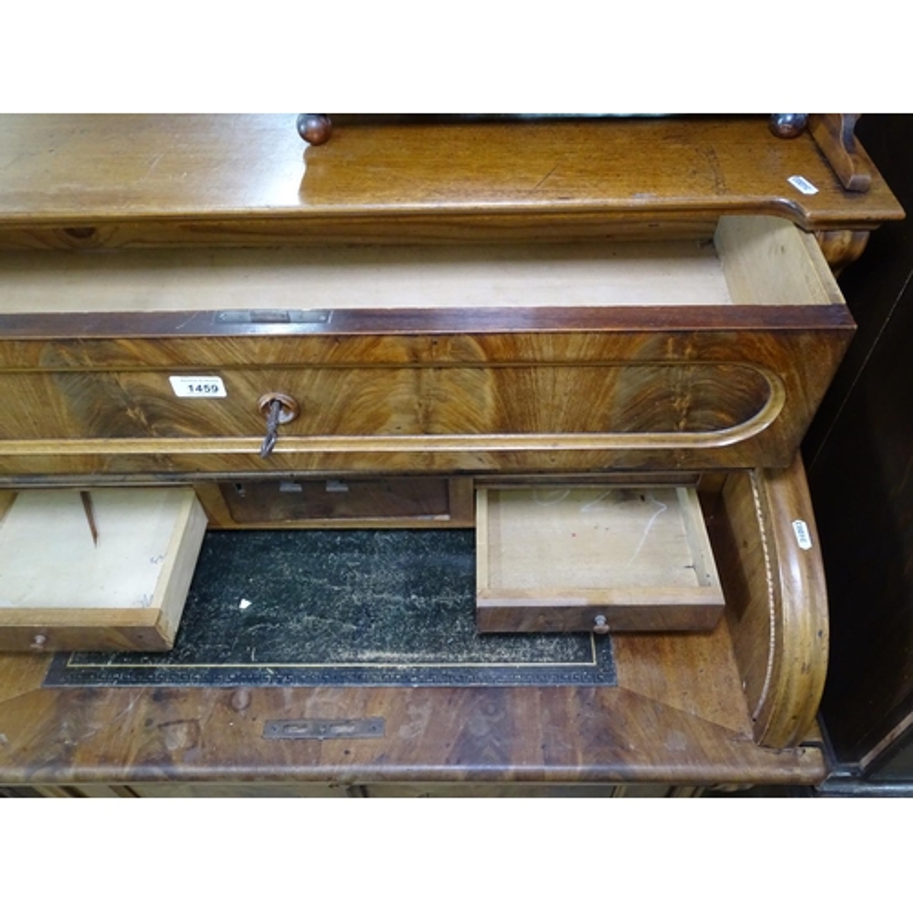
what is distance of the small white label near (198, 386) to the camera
about 36.7 inches
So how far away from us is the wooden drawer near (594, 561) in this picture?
about 45.3 inches
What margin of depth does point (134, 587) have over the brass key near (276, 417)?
about 7.5 inches
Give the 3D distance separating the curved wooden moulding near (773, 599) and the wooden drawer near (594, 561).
about 8.1 inches
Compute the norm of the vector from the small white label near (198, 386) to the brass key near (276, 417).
about 2.8 inches
